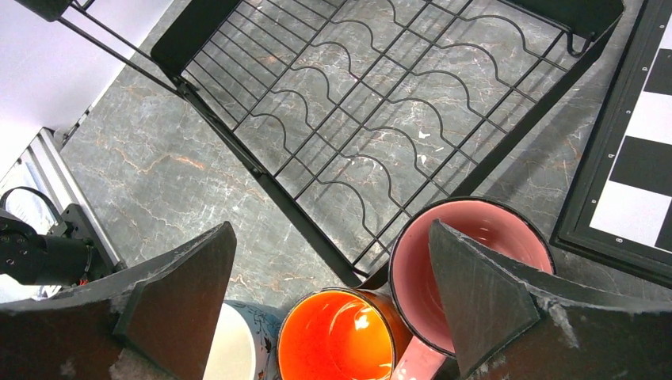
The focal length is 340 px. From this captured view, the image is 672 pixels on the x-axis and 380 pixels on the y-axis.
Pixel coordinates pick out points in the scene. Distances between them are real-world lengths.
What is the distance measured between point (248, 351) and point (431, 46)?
12.40 inches

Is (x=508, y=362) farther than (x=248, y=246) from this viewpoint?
No

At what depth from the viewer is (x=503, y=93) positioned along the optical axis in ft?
1.048

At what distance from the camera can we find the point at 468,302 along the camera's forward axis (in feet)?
0.343

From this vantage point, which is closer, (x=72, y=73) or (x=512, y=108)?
(x=512, y=108)

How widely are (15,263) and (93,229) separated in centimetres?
11.9

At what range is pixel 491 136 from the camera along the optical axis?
1.025 ft

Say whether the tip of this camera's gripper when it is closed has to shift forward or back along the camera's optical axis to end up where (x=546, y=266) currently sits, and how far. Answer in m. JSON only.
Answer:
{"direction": "forward", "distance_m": 0.023}

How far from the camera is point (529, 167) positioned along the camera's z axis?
0.965 feet

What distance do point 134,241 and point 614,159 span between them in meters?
0.520

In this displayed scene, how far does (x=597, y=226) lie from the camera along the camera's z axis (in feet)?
0.770

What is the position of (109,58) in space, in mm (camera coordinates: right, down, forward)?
(-411, -242, 621)

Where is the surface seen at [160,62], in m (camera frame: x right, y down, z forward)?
(-0.224, -0.166, 0.438)

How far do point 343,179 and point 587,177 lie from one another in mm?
207

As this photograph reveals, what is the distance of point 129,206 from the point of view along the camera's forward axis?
47.6cm

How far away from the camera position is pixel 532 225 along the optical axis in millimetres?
181

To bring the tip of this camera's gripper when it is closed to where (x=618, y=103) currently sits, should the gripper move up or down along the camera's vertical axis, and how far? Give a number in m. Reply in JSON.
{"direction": "up", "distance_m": 0.081}

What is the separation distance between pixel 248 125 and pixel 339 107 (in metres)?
0.131

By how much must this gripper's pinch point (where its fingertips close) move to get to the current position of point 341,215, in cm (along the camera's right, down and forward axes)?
(0.9, 0.8, 20.0)

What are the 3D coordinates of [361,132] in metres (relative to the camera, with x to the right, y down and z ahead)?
(0.029, -0.062, 0.365)

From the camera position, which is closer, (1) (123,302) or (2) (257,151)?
(1) (123,302)

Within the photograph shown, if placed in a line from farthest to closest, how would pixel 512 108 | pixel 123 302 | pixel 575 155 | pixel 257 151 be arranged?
pixel 257 151, pixel 512 108, pixel 575 155, pixel 123 302

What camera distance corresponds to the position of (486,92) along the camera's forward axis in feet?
1.068

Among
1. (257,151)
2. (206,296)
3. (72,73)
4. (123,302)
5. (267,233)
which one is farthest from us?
(72,73)

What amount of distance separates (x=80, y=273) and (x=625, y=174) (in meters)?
0.583

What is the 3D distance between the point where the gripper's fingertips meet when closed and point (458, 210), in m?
0.090

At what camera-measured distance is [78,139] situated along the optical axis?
1.860 feet
